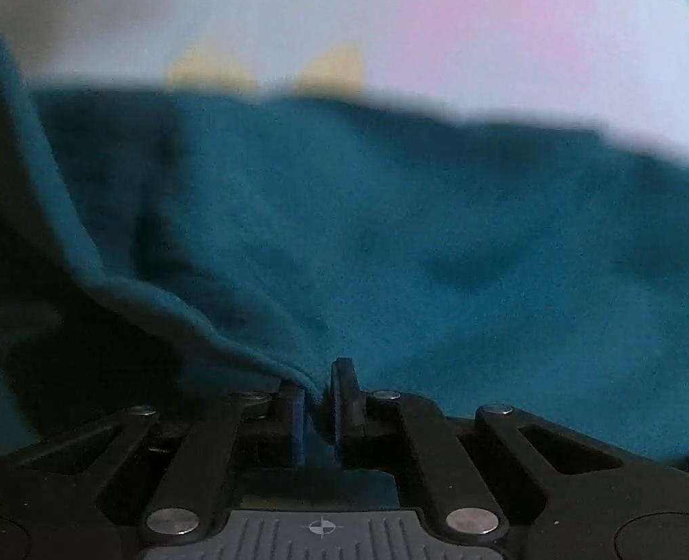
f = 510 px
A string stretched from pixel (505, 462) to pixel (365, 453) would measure 3.1cm.
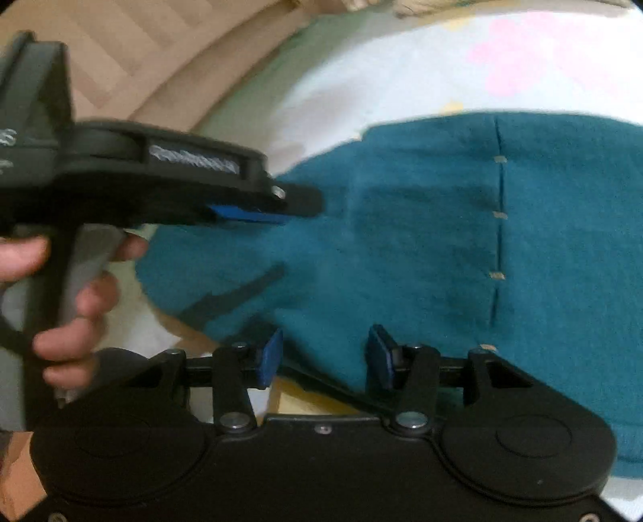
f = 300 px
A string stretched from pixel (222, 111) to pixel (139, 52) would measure 31.0cm.
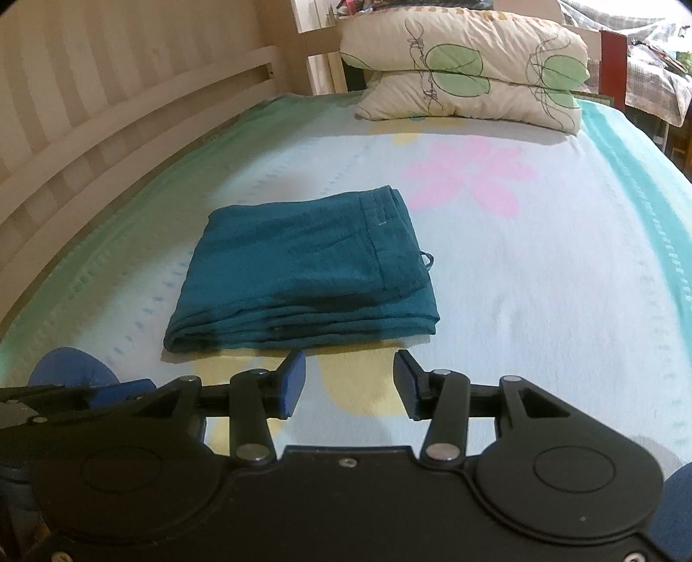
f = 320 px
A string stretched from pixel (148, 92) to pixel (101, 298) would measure 59.5cm.
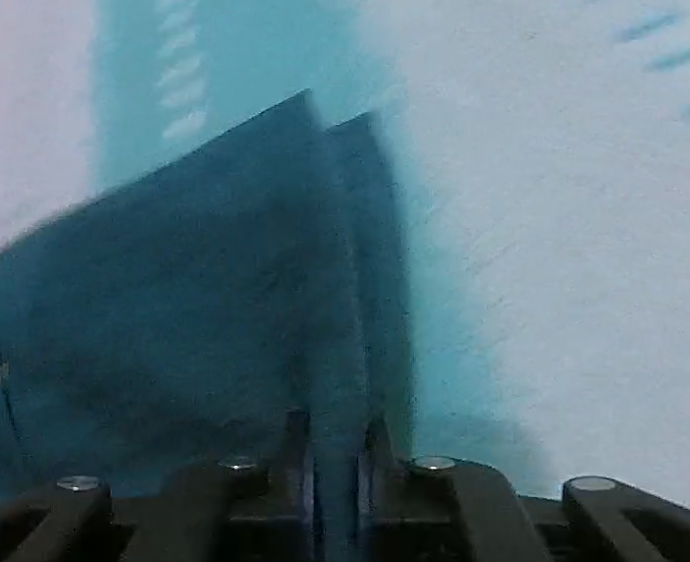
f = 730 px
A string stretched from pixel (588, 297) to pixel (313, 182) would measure 8.3cm.
